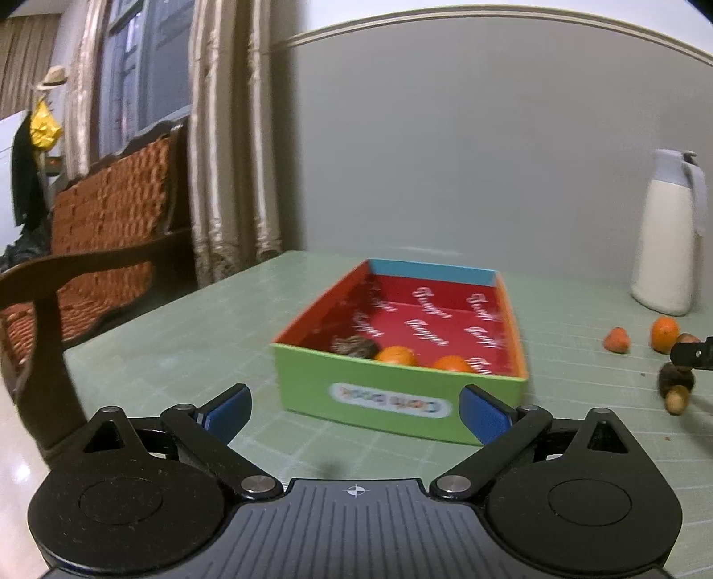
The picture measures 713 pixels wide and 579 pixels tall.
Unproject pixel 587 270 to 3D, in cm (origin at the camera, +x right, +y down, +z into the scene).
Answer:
(44.4, -7.3, 52.6)

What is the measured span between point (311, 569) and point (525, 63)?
72.3 centimetres

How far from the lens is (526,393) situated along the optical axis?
251mm

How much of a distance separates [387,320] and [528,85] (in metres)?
0.52

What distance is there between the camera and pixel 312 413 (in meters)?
0.23

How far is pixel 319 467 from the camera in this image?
7.36 inches

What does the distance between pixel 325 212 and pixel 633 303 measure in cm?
66.8

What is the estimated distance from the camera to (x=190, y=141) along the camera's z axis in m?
0.63

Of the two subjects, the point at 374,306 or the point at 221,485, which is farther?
the point at 374,306

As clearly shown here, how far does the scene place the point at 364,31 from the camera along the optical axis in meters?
0.55

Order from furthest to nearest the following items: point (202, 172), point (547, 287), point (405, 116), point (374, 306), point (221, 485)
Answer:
point (202, 172)
point (405, 116)
point (547, 287)
point (374, 306)
point (221, 485)

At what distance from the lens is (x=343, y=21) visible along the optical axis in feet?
1.82

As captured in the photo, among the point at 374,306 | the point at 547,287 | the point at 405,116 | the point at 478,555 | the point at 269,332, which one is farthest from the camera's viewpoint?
the point at 405,116

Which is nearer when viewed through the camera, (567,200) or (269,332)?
(269,332)

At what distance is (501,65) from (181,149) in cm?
77.9

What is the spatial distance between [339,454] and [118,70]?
7.462 ft

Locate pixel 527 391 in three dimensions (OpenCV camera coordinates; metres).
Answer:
(0.147, 0.072, 0.254)

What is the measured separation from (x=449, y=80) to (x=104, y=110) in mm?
1892

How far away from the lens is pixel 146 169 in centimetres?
77.6

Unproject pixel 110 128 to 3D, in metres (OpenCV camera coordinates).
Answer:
(-1.406, -1.026, 1.308)

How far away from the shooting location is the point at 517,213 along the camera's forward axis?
561 mm

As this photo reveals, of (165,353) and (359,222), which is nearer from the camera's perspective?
(165,353)

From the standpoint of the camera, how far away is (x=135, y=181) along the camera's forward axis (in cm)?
80.8
